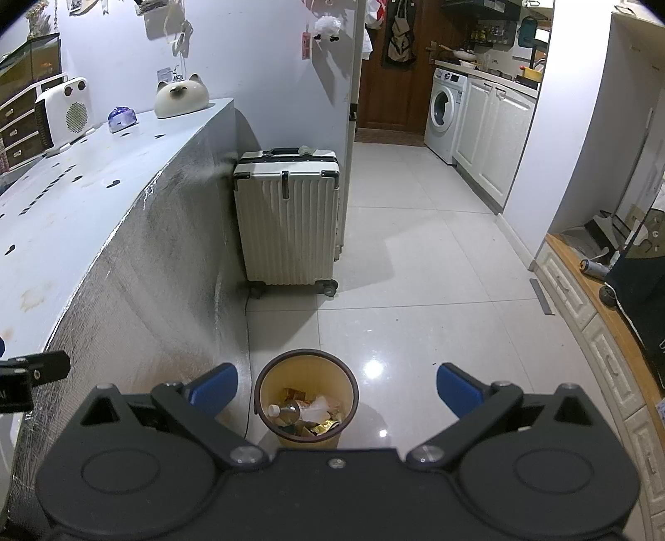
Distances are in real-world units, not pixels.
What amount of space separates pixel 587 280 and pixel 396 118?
8.412ft

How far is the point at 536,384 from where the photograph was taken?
1.01 m

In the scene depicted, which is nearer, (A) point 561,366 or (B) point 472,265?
(A) point 561,366

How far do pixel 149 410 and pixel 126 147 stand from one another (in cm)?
76.0

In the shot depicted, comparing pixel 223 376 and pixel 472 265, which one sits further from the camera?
pixel 472 265

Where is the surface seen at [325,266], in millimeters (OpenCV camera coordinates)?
(-54, -88, 1189)

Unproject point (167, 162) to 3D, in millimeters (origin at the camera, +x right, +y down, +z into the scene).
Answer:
(-306, -225, 455)

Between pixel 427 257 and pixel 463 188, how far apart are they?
1033mm

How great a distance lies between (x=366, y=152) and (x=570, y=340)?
218.5 centimetres

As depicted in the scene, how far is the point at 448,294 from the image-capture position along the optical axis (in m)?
1.34

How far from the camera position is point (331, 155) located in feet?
3.35

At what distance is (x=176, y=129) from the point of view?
61.4cm

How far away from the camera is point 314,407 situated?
786 mm

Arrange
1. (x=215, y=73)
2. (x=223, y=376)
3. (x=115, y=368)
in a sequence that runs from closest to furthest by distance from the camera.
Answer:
(x=223, y=376)
(x=115, y=368)
(x=215, y=73)

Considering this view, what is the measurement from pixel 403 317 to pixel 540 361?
63.4 centimetres

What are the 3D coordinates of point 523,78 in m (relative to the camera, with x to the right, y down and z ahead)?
(1.100, -1.261, 1.291)

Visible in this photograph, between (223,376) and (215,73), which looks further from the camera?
(215,73)

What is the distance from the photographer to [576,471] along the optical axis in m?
0.04

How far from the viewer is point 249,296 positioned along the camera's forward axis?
125.8 cm

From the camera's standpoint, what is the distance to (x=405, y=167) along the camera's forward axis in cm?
234.3

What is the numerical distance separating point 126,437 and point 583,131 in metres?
1.66

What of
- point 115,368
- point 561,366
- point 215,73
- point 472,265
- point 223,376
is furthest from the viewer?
point 472,265

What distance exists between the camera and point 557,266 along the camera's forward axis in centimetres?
128.1
